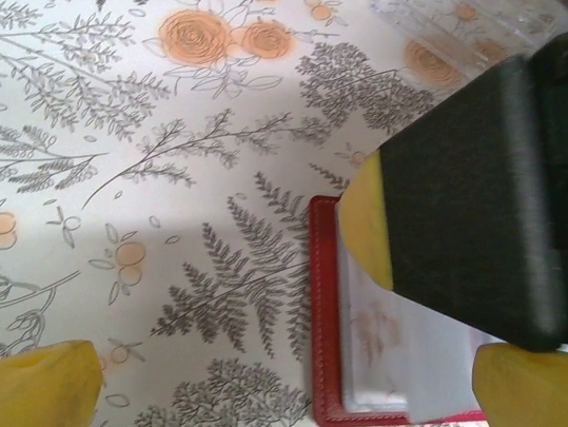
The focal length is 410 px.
### Range to the spot at pixel (484, 206) in mm?
Somewhere near 84 millimetres.

### I'd like to know how much farther the spot at pixel (304, 102) is than the spot at pixel (223, 408) from where the camera is. Measure in mm.
Just about 57 millimetres.

### Tell which is farther away: the spot at pixel (399, 185) or the spot at pixel (144, 341).
The farther one is the spot at pixel (144, 341).

